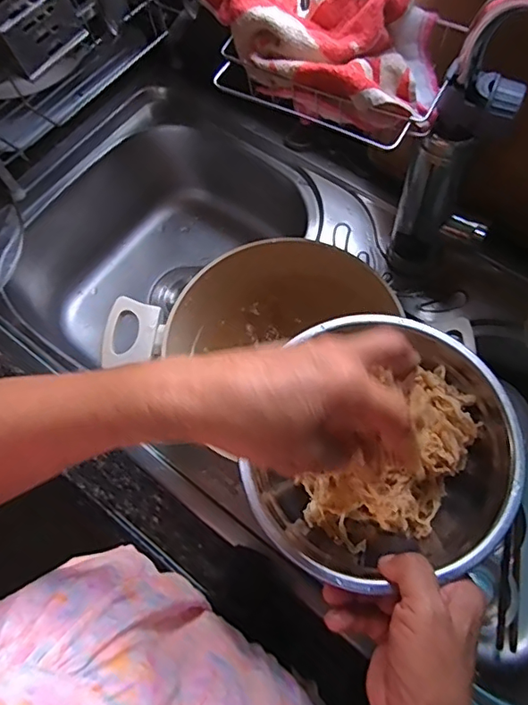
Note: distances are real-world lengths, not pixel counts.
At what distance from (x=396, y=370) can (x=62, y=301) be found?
2.037 ft

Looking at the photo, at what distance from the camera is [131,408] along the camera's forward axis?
0.26 metres

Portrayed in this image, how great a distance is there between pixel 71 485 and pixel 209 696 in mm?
295

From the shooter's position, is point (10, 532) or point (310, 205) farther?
point (310, 205)

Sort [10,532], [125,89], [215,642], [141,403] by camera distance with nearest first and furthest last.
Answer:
[141,403] < [215,642] < [10,532] < [125,89]

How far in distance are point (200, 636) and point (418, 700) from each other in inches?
5.25

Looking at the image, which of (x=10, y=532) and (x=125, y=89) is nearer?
(x=10, y=532)

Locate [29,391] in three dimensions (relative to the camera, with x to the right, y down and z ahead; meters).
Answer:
(-0.122, 0.020, 0.286)

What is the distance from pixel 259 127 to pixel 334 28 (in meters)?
0.30

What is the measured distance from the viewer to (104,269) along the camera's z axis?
81.4 centimetres

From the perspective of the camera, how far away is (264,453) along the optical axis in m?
0.26

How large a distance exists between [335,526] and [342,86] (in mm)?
310

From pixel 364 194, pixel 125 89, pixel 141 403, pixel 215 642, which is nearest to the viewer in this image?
pixel 141 403

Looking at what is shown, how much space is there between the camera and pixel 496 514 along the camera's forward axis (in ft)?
1.10

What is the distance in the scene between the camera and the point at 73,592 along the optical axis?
28.7 centimetres

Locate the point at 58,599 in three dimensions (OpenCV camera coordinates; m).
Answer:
(-0.102, 0.122, 0.281)

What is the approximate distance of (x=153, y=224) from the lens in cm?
82.7

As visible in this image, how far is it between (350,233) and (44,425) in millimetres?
450

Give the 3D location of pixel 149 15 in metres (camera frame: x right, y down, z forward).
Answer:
(-0.150, -0.443, 0.675)

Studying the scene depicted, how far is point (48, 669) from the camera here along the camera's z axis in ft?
0.79

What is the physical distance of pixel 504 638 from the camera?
0.59 m

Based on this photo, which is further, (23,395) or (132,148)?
(132,148)

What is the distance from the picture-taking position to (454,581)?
31.8 cm
